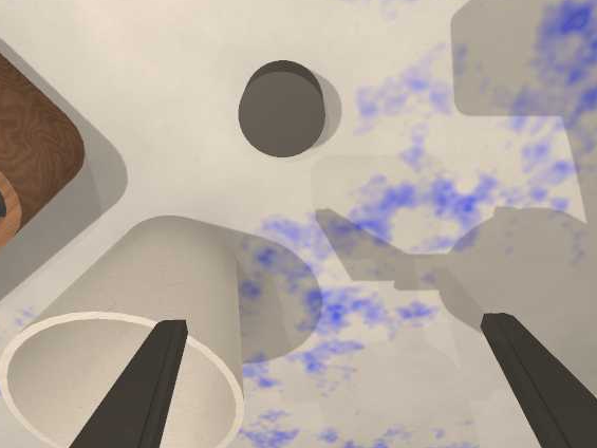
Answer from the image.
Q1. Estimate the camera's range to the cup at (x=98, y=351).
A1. about 203 millimeters

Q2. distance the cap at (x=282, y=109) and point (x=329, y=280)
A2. about 101 millimeters

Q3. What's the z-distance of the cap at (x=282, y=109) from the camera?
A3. about 167 millimeters

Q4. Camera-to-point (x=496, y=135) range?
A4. about 194 millimeters

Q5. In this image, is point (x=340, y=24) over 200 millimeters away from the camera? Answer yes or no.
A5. no

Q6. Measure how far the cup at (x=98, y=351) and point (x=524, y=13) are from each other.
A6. about 226 millimeters

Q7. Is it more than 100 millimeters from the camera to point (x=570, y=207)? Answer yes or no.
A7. yes

